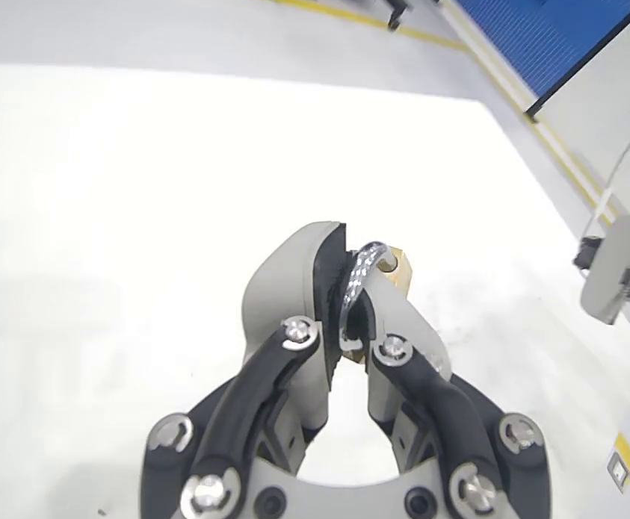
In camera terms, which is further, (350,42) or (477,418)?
(350,42)

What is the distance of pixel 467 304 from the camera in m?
0.402

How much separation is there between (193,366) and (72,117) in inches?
8.88

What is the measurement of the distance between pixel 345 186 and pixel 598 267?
0.849 ft

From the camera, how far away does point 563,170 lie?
275.8 centimetres

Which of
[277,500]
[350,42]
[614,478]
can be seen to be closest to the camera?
[277,500]

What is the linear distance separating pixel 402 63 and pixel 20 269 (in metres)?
2.515

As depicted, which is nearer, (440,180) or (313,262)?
(313,262)

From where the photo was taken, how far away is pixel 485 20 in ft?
9.754

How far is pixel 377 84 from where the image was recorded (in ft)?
6.552

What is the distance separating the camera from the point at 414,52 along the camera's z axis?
2439mm

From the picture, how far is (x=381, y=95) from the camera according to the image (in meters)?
0.532

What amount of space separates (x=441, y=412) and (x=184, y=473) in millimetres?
51

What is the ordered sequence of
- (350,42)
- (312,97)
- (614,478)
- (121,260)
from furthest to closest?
1. (350,42)
2. (614,478)
3. (312,97)
4. (121,260)

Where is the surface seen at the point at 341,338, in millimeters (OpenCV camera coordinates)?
(8, 23, 104)

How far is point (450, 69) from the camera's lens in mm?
2609

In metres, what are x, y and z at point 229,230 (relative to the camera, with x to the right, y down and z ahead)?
(-0.073, -0.025, 0.314)

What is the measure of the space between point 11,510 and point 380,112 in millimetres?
533

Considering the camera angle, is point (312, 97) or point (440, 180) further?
point (440, 180)

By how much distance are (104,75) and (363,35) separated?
2.302 m

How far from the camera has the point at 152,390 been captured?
238 millimetres

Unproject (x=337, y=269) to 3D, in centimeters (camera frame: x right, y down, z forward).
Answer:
(0.7, 0.3, 11.1)

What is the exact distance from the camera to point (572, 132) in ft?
8.924
